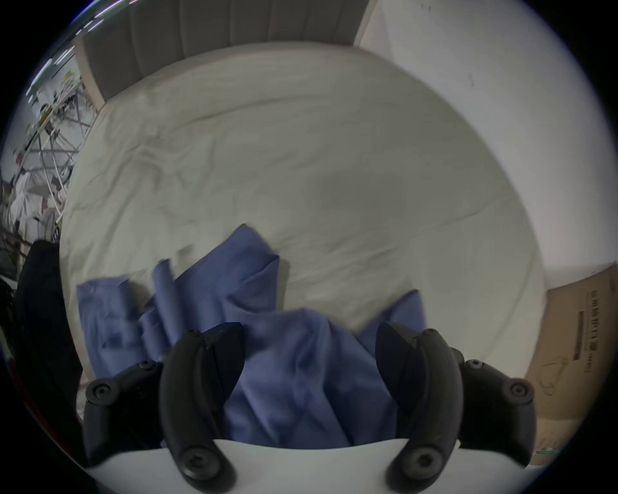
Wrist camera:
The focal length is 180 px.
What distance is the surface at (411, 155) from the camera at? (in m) 0.203 m.
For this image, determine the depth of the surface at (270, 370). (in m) It's about 0.151 m away.
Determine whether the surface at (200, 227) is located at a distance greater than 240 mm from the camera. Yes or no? no
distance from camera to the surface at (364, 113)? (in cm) Around 21.5 cm.
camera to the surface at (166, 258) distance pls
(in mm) Estimated at 127 mm.
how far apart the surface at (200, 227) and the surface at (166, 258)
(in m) Somewhere around 0.042 m.
